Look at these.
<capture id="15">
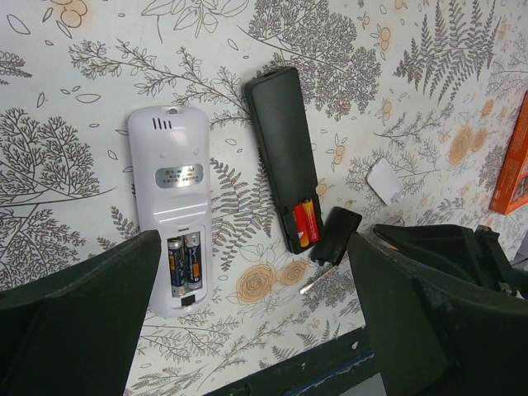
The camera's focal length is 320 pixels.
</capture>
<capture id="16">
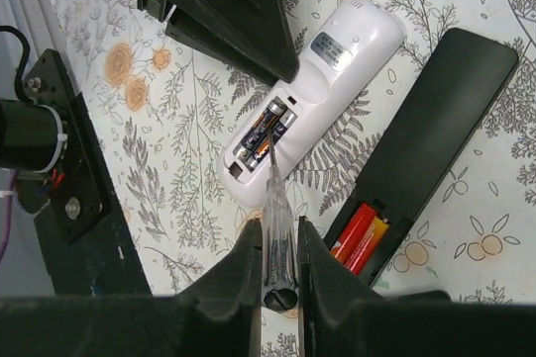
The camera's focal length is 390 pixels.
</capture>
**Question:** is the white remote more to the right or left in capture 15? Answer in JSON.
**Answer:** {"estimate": "left"}

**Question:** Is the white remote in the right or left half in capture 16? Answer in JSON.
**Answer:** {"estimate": "right"}

